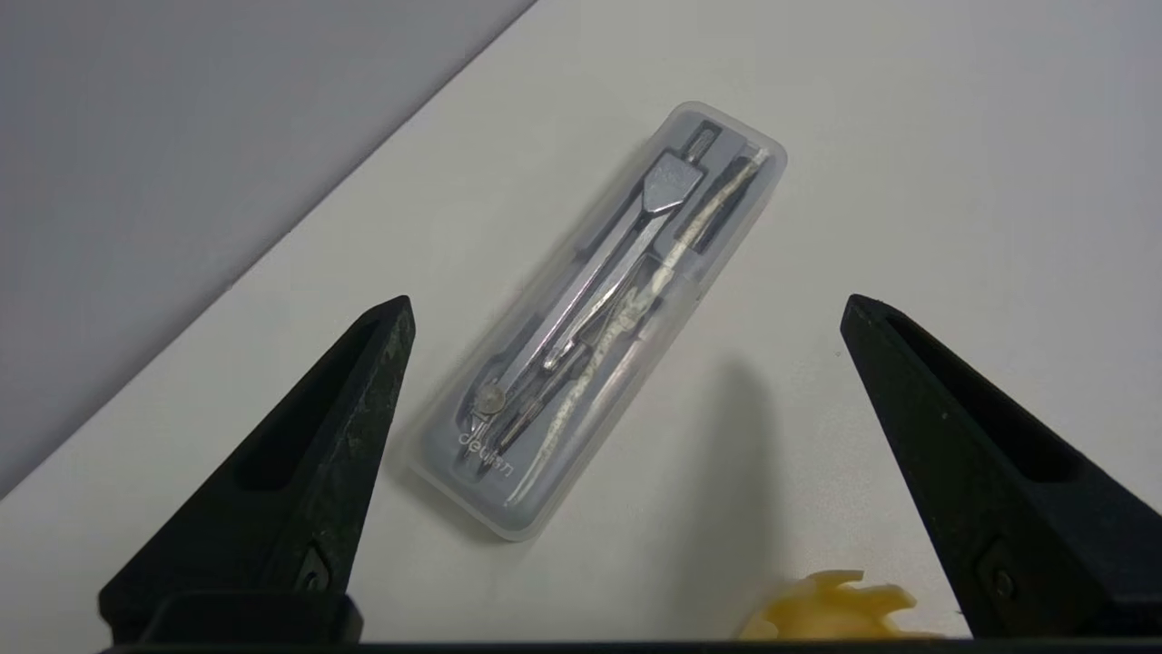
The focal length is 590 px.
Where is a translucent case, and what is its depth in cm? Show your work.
Position in the image: (595, 328)
Edge pixels: (539, 270), (661, 355)
Span in pixels = sqrt((661 - 539)^2 + (355 - 270)^2) = 149 px
Physical span ≈ 4.2 cm
Depth = focal length * physical span / span in pixels = 590 * 4.2 / 149 = 16.6 cm
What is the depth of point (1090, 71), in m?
0.214
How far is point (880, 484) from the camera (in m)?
0.150
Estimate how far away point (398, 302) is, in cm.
11.9
